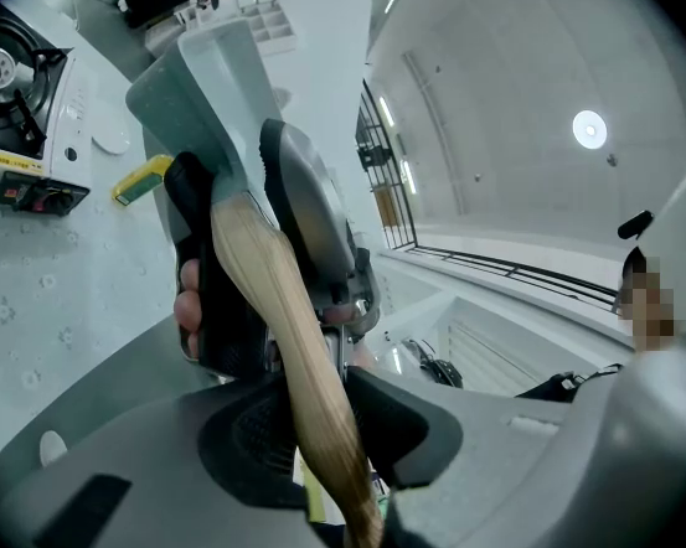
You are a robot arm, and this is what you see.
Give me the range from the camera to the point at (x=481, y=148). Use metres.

3.59 meters

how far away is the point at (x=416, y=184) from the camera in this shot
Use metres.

6.49 meters

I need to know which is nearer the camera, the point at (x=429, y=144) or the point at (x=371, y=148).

the point at (x=371, y=148)

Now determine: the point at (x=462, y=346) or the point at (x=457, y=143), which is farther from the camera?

the point at (x=457, y=143)

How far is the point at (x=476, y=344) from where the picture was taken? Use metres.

2.09 meters

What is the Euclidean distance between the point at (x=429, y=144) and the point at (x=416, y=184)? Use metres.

1.63 meters

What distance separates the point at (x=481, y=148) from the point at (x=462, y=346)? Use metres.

4.63 meters

